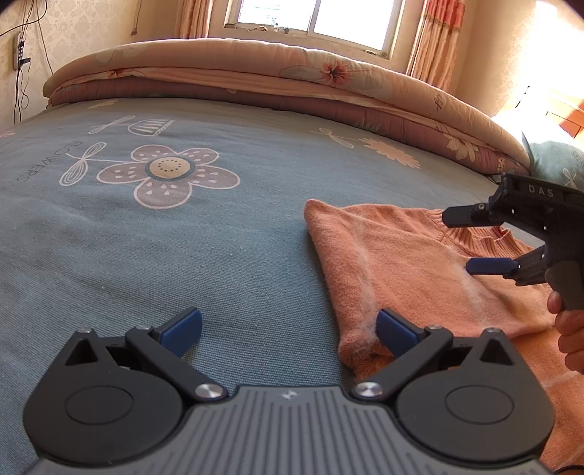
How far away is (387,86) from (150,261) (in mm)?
745

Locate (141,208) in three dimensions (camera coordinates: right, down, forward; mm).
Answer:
(-136, -35, 224)

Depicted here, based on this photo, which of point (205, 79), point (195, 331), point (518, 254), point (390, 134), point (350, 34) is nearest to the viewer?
point (195, 331)

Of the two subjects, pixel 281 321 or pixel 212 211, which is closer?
pixel 281 321

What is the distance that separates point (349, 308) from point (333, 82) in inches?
27.09

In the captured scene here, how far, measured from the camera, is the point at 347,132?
2.003ft

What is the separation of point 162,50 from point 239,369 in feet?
2.75

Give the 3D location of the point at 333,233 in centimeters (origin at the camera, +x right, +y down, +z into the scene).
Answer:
(3.5, -1.0, 21.2)

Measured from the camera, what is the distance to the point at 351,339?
0.14 metres

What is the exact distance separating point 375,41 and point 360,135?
195.7 centimetres

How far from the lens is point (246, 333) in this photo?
5.88 inches

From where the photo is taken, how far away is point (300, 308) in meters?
0.17

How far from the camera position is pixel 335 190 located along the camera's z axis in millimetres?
322

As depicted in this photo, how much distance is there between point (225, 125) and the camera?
0.47 m

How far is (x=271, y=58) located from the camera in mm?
599

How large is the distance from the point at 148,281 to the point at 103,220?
0.09 m

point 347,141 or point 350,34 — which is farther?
point 350,34

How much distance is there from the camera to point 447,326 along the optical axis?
6.36 inches

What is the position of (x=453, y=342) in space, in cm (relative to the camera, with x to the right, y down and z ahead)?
(6.2, 3.6, 8.4)

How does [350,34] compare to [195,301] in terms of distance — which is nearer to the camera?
[195,301]

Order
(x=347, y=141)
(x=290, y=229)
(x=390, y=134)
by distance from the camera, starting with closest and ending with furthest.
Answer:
(x=290, y=229)
(x=347, y=141)
(x=390, y=134)

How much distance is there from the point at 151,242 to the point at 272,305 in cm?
10.7

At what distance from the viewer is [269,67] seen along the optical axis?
2.016 feet
